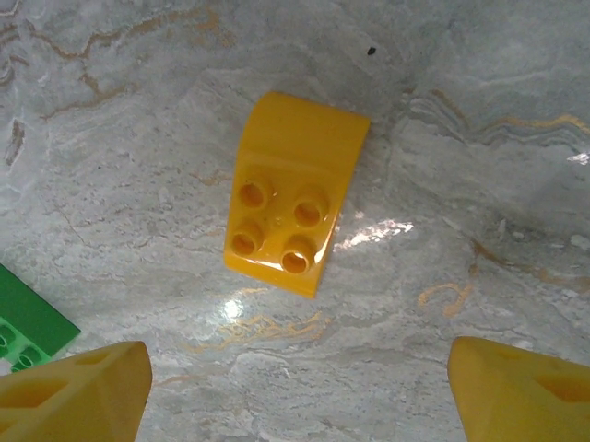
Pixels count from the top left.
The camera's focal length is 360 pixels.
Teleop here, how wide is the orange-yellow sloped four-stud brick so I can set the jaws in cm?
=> 3.3
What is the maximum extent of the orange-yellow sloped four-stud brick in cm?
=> 5.9
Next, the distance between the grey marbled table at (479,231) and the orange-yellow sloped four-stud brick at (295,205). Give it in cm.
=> 5.6
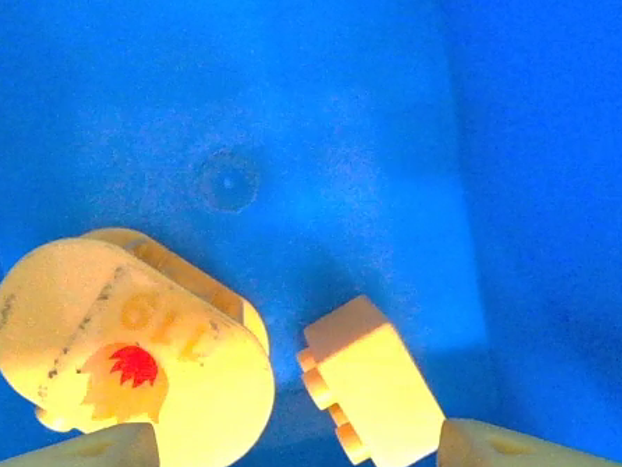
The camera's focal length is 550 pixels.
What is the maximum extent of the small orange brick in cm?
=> 4.2
